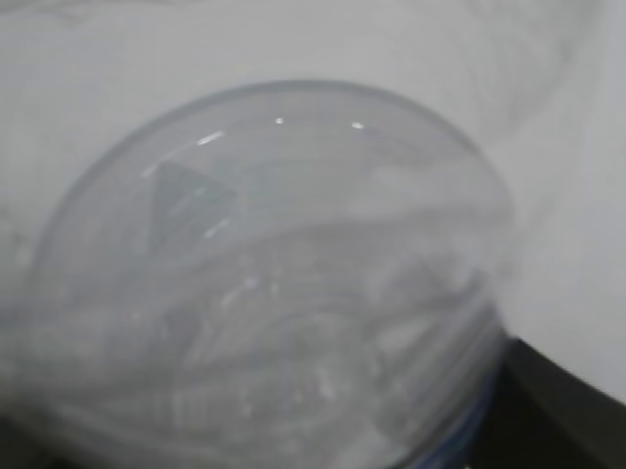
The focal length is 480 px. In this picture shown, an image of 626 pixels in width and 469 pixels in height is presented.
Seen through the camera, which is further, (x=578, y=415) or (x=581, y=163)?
(x=581, y=163)

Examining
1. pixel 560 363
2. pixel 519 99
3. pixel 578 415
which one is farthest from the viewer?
pixel 519 99

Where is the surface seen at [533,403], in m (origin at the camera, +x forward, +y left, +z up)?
(0.074, -0.033, -0.029)

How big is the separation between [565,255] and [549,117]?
85 mm

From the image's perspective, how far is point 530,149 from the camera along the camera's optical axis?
228mm

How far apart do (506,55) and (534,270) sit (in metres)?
0.148

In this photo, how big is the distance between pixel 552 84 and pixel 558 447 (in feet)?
0.763

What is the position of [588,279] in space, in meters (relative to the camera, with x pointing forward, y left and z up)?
(0.177, -0.100, -0.023)

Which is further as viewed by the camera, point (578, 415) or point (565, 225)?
point (565, 225)

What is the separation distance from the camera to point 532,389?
0.078m

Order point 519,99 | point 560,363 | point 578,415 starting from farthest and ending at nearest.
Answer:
point 519,99 > point 560,363 > point 578,415

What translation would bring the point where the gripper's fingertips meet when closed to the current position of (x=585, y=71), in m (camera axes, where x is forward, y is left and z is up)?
(0.136, -0.145, 0.103)

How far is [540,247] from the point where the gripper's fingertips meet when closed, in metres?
0.115

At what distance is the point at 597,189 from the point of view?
0.672 ft

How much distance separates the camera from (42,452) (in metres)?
0.062

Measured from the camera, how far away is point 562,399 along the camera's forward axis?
0.074 m

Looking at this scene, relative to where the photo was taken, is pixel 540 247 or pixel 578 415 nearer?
pixel 578 415

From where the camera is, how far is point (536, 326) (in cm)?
16.9

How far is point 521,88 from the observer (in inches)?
10.09

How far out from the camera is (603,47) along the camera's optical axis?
0.269 m

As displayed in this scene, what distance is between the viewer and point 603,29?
0.279m

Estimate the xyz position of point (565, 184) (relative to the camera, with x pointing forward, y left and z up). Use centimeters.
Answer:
(21.0, -10.9, 1.4)

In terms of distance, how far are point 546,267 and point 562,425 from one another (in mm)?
130

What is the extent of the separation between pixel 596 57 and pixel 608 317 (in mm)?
164

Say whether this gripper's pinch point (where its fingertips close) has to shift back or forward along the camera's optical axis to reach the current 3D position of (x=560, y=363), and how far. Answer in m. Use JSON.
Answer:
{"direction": "forward", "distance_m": 0.038}

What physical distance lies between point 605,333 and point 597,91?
0.140 metres
